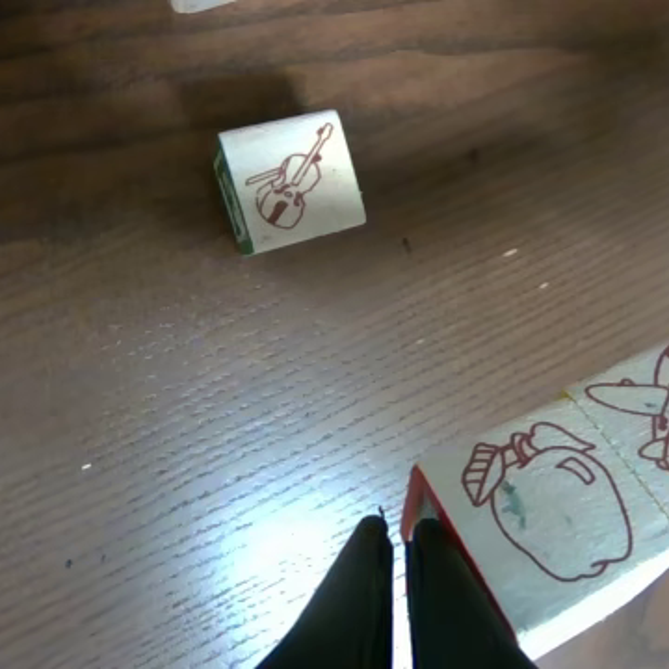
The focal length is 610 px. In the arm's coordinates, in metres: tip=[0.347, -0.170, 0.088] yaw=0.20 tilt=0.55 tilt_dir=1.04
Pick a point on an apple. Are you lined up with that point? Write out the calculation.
Apple: at (565, 511)
Where the gripper would land: (278, 428)
Error right in the image ≈ 0.020 m
Error up in the image ≈ 0.009 m (measured in the arm's xy plane; from this camera angle, the point appears below the landing spot)
Image right, in the arm's axes = (cos(yaw), sin(yaw)) = (cos(0.20), sin(0.20)) = (0.980, 0.199)
Image up, in the arm's axes = (-sin(yaw), cos(yaw)) = (-0.199, 0.980)
Move = error right × image right + error up × image up = 0.020 × (0.980, 0.199) + 0.009 × (-0.199, 0.980) = (0.018, 0.013) m
New position = tip + move = (0.347, -0.170) + (0.018, 0.013) = (0.365, -0.157) m
Distance to move = √(0.018² + 0.013²) = 0.022 m
Lined up (within 0.02 m)? 0.022 ≥ 0.02, so no
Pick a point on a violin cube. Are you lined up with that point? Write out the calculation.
Violin cube: at (290, 181)
Where the gripper would land: (278, 428)
Error right in the image ≈ -0.003 m
Error up in the image ≈ 0.069 m
Image right, in the arm's axes = (cos(yaw), sin(yaw)) = (cos(0.20), sin(0.20)) = (0.980, 0.199)
Image up, in the arm's axes = (-sin(yaw), cos(yaw)) = (-0.199, 0.980)
Move = error right × image right + error up × image up = -0.003 × (0.980, 0.199) + 0.069 × (-0.199, 0.980) = (-0.017, 0.067) m
New position = tip + move = (0.347, -0.170) + (-0.017, 0.067) = (0.330, -0.103) m
Distance to move = √((-0.017)² + 0.067²) = 0.069 m
Lined up (within 0.02 m)? 0.069 ≥ 0.02, so no
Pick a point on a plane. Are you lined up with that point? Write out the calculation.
Plane: at (668, 413)
Where the gripper would land: (278, 428)
Error right in the image ≈ 0.044 m
Error up in the image ≈ 0.022 m
Image right, in the arm's axes = (cos(yaw), sin(yaw)) = (cos(0.20), sin(0.20)) = (0.980, 0.199)
Image up, in the arm's axes = (-sin(yaw), cos(yaw)) = (-0.199, 0.980)
Move = error right × image right + error up × image up = 0.044 × (0.980, 0.199) + 0.022 × (-0.199, 0.980) = (0.039, 0.030) m
New position = tip + move = (0.347, -0.170) + (0.039, 0.030) = (0.386, -0.140) m
Distance to move = √(0.039² + 0.030²) = 0.049 m
Lined up (within 0.02 m)? 0.049 ≥ 0.02, so no
